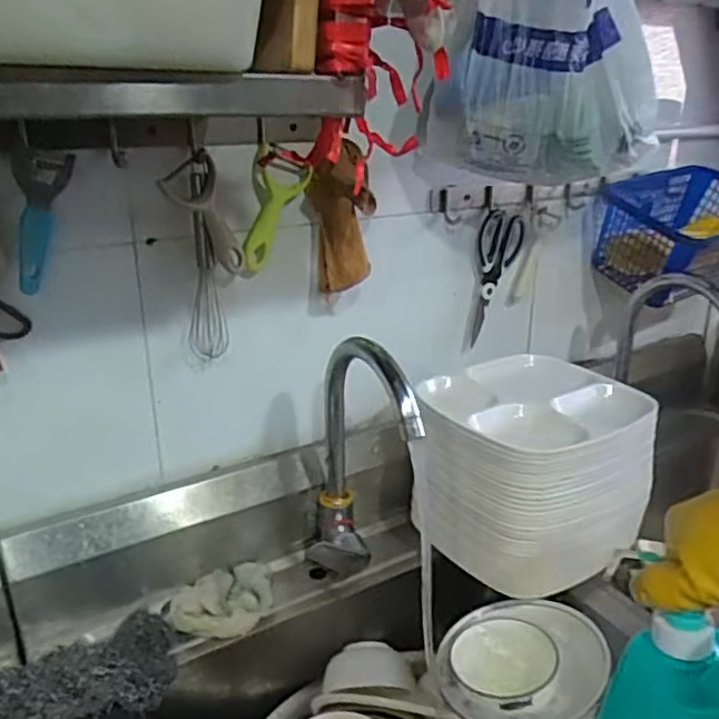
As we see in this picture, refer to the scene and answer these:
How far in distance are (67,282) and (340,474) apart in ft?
1.22

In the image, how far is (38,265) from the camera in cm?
63.5

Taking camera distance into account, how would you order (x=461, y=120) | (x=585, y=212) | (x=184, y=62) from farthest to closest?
(x=585, y=212) → (x=461, y=120) → (x=184, y=62)

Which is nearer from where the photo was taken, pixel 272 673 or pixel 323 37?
pixel 323 37

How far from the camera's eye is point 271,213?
29.53 inches

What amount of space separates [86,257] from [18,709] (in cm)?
42.5

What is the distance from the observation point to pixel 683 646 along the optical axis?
0.42 metres

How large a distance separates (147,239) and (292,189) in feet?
0.56

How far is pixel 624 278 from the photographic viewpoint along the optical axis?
1.03 meters

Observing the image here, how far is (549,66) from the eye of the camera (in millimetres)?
692

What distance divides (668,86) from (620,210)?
0.89 metres

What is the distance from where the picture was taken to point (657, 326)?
1.21 meters

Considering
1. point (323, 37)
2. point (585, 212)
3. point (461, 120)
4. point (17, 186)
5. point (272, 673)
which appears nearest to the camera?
point (323, 37)

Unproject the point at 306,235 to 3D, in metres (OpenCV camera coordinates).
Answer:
(-0.062, -0.147, 0.790)

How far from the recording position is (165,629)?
2.352 ft

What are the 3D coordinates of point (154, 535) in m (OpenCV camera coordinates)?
(-0.228, 0.196, 0.743)

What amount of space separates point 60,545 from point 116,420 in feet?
0.46

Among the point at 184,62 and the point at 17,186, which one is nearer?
the point at 184,62

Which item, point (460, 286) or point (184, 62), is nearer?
point (184, 62)

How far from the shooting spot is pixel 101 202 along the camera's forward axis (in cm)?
65.1

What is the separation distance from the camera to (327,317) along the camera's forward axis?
0.84 meters

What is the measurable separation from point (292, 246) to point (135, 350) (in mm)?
213

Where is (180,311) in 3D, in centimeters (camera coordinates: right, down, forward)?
(-19.6, -5.3, 73.3)
